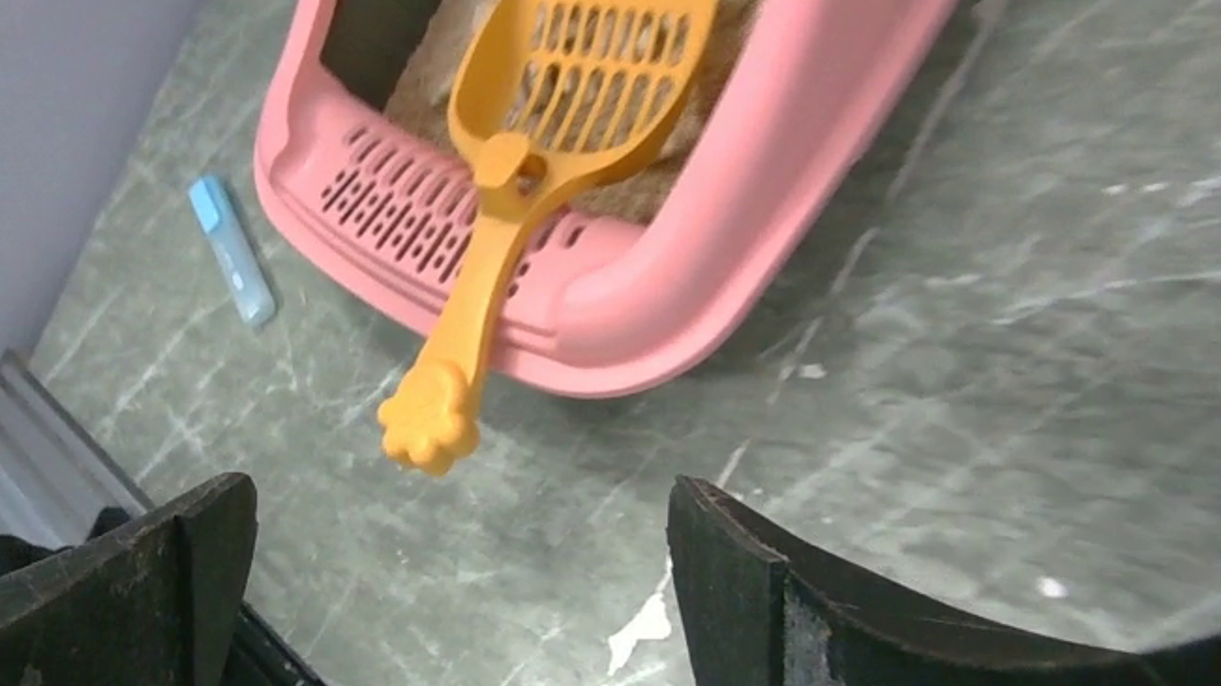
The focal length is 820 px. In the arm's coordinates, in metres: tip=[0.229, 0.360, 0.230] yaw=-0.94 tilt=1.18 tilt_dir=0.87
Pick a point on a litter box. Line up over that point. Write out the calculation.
Litter box: at (633, 297)
Where the gripper would land: (747, 558)
Error right in the picture ~ -0.013 m
Error up in the picture ~ 0.087 m
Picture right, in the arm's axes = (cos(yaw), sin(yaw)) = (cos(-0.94), sin(-0.94)) = (0.590, -0.808)
Picture up, in the arm's axes = (-sin(yaw), cos(yaw)) = (0.808, 0.590)
Move = error right * picture right + error up * picture up = -0.013 * (0.590, -0.808) + 0.087 * (0.808, 0.590) = (0.063, 0.062) m
New position = tip + move = (0.229, 0.360) + (0.063, 0.062) = (0.292, 0.422) m
Distance to move = sqrt(0.063**2 + 0.062**2) = 0.088 m
Already lined up (within 0.02 m)? 0.088 >= 0.02, so no
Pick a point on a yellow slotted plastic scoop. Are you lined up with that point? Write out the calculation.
Yellow slotted plastic scoop: at (572, 83)
Where the gripper would land: (747, 558)
Error right in the picture ~ -0.055 m
Error up in the picture ~ 0.220 m
Picture right, in the arm's axes = (cos(yaw), sin(yaw)) = (cos(-0.94), sin(-0.94)) = (0.590, -0.808)
Picture up, in the arm's axes = (-sin(yaw), cos(yaw)) = (0.808, 0.590)
Move = error right * picture right + error up * picture up = -0.055 * (0.590, -0.808) + 0.220 * (0.808, 0.590) = (0.145, 0.174) m
New position = tip + move = (0.229, 0.360) + (0.145, 0.174) = (0.374, 0.534) m
Distance to move = sqrt(0.145**2 + 0.174**2) = 0.226 m
Lined up (within 0.02 m)? 0.226 >= 0.02, so no
